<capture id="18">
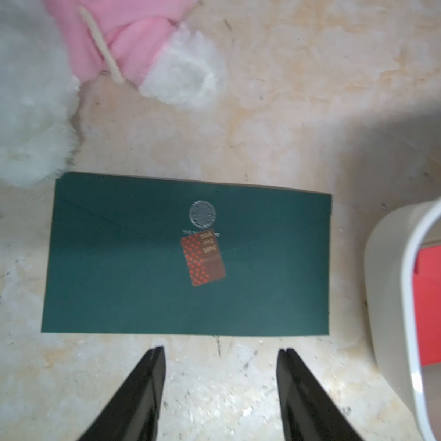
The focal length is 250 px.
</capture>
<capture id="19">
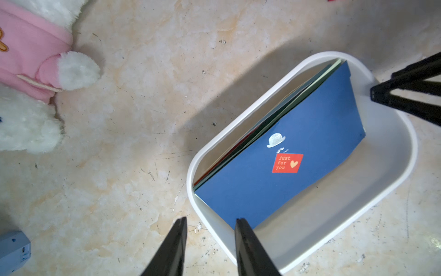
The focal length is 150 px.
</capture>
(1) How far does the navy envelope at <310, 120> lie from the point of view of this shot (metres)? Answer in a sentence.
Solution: The camera's distance to the navy envelope at <310, 120> comes out to 0.187 m.
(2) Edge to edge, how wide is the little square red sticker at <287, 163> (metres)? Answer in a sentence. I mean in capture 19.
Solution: To fit around the little square red sticker at <287, 163>, the fingers should spread 0.025 m.
